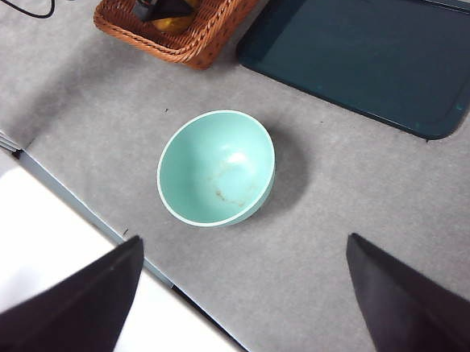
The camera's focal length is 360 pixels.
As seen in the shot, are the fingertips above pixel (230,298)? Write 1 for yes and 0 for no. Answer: 1.
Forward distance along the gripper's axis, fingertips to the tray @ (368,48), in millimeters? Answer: 319 millimeters along the approach axis.
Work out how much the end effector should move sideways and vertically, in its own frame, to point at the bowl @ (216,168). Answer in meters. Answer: It's 0.033 meters left and 0.086 meters down.
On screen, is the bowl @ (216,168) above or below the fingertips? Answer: In the picture, the bowl @ (216,168) is above the fingertips.
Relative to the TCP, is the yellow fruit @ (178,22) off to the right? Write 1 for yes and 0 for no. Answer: 0
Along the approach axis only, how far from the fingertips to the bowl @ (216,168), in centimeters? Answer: 27.3 centimeters.
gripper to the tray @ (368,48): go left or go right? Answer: It's right for the tray @ (368,48).
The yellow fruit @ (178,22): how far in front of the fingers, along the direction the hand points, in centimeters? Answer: Close to 40.5 centimeters.
